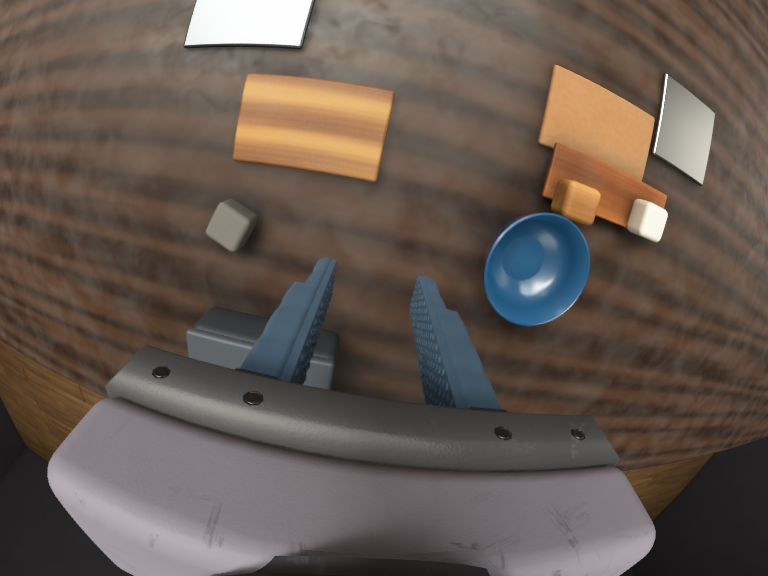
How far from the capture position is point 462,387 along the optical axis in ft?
0.346

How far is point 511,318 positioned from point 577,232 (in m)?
0.093

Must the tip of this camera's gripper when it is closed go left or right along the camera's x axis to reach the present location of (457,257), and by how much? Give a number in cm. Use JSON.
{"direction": "right", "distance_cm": 7.3}

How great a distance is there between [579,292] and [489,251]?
97 mm

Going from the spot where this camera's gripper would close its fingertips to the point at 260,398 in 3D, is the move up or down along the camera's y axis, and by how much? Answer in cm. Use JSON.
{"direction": "down", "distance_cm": 2.6}

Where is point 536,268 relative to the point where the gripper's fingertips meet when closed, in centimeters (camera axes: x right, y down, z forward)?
(15.0, -1.7, 9.0)

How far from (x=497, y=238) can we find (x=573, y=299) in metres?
0.096

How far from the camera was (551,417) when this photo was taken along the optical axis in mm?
81

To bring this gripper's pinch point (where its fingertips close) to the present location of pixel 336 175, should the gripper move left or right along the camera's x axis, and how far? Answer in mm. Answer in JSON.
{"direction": "left", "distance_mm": 34}

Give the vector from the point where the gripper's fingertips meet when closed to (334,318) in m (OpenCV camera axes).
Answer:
(-0.042, 0.031, 0.117)

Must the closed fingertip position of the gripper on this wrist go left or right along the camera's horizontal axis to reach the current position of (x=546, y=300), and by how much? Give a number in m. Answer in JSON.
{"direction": "right", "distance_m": 0.158}

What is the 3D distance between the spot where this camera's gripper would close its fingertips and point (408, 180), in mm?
115

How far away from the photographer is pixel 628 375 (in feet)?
1.186

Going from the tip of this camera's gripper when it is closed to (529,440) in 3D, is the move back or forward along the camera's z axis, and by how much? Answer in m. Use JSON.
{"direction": "back", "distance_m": 0.137}

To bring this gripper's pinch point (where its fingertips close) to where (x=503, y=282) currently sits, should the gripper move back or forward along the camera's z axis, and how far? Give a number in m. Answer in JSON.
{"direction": "forward", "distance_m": 0.091}

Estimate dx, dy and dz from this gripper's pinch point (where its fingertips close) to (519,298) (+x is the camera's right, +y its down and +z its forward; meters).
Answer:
(0.133, 0.011, 0.092)

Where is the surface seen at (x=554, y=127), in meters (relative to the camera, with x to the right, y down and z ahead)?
(0.150, -0.141, 0.249)

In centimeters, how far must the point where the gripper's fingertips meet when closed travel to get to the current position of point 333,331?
13.3

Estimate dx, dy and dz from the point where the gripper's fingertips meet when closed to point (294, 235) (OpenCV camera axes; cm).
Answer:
(-7.4, -4.5, 8.6)

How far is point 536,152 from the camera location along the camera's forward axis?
0.867 ft
